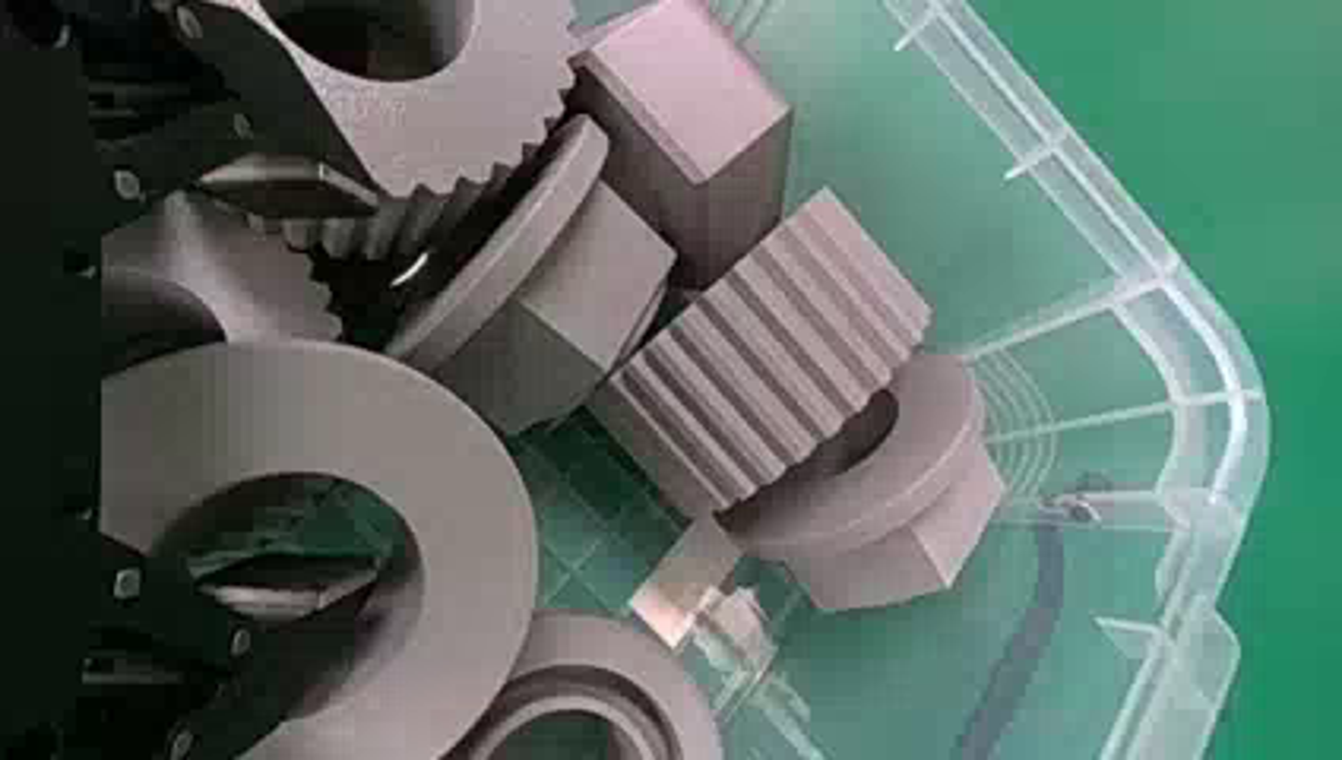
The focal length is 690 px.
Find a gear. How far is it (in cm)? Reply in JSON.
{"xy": [188, 245], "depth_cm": 17.2}
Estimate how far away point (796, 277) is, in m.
0.181
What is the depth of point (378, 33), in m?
0.196
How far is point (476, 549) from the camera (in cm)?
16.1
